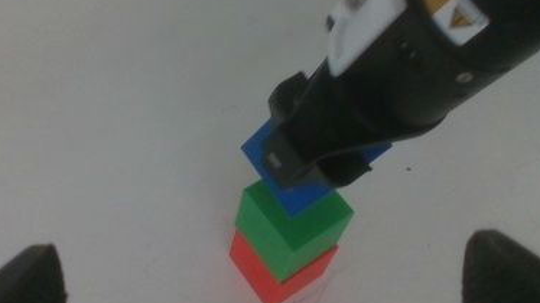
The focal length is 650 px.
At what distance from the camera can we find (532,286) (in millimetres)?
97

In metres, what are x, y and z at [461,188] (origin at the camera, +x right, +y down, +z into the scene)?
(0.163, 0.031, 0.569)

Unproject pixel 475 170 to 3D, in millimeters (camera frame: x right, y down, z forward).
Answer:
(179, 17, 580)

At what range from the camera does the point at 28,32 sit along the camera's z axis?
615 millimetres

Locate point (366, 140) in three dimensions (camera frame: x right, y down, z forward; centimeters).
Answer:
(4.2, -0.5, 28.8)

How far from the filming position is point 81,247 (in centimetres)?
49.9

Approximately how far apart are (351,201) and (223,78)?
170mm

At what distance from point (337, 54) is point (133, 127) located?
0.33 m

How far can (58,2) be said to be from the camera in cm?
64.1

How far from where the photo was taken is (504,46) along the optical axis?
0.23m

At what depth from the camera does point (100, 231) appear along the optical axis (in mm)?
509

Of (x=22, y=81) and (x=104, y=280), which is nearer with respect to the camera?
(x=104, y=280)

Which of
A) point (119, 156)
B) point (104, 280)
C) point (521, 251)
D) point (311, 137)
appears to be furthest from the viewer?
point (119, 156)

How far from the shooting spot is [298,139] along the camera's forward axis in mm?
313

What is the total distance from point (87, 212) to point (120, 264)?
0.05 metres

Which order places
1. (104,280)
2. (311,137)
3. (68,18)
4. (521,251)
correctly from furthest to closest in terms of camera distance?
(68,18), (104,280), (311,137), (521,251)

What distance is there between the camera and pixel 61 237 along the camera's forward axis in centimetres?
50.2

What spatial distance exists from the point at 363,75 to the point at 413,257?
0.29 m

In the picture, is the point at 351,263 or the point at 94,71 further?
the point at 94,71

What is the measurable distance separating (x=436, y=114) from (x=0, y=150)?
1.301ft

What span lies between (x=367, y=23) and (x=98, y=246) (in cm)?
32.1

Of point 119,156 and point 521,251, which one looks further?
point 119,156

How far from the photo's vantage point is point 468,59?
0.24 metres
